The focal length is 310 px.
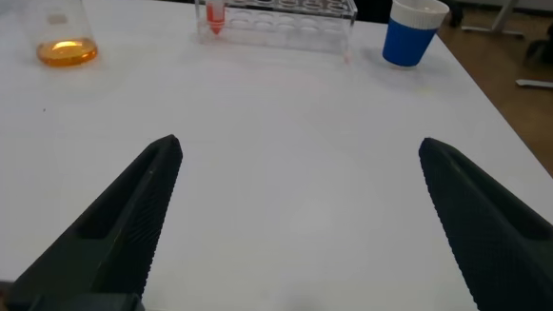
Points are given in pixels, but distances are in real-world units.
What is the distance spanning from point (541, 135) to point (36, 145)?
2.132 metres

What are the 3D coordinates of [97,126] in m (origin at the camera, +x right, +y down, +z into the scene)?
(-0.195, -0.032, 0.337)

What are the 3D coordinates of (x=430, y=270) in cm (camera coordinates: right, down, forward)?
(12.3, 9.2, 24.3)

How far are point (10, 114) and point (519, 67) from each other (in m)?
2.882

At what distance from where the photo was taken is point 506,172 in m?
0.335

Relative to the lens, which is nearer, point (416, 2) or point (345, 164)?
point (345, 164)

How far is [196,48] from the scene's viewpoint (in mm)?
487

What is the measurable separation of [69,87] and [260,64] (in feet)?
0.832

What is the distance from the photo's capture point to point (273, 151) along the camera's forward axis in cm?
32.9

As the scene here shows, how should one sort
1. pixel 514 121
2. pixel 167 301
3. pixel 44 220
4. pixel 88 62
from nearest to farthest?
1. pixel 167 301
2. pixel 44 220
3. pixel 88 62
4. pixel 514 121

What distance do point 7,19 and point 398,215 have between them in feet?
2.144

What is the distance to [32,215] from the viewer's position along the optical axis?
0.250 metres

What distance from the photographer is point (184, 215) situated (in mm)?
263

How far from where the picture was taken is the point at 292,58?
489 mm

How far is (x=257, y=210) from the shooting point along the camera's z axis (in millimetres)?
272

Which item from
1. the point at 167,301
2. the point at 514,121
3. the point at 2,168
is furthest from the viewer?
the point at 514,121

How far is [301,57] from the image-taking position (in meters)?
0.494

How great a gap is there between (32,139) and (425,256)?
39.0cm

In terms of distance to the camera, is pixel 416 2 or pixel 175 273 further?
pixel 416 2

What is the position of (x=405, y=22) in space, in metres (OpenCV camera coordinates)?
(0.184, -0.189, 0.439)

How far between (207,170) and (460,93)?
1.256 feet

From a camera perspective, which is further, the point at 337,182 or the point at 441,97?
the point at 441,97

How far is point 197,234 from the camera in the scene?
9.85 inches
